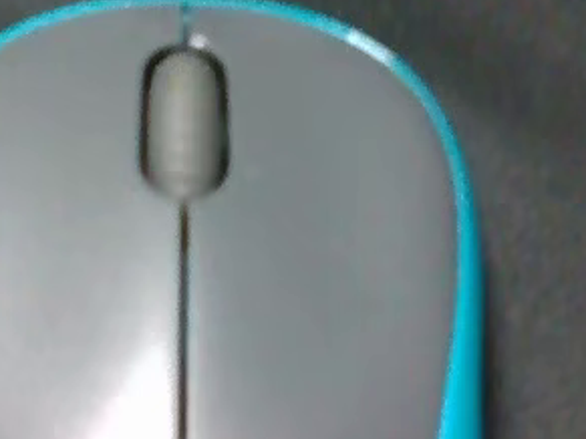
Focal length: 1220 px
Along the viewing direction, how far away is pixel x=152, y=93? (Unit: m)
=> ~0.114m
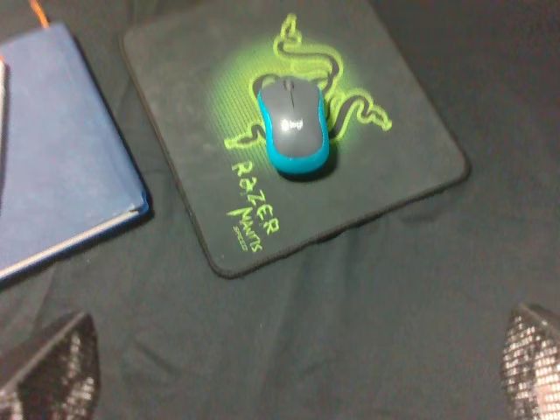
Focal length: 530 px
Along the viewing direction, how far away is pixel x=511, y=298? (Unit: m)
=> ~0.436m
